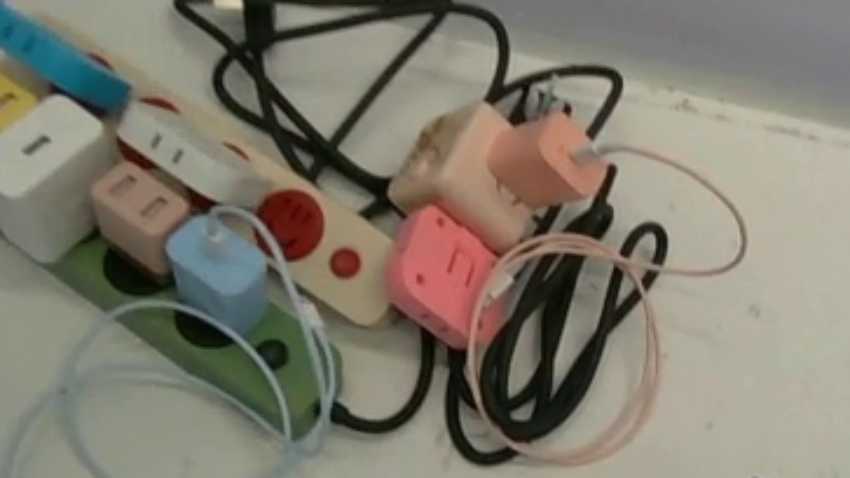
Would pushing the pink connector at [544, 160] toward the plug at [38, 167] send it rightward in this image? Return JSON. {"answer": "no"}
If a spotlight sweeping sideways lit the plug first and then the pink connector, which way was it moving, right or left? Return JSON. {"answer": "right"}
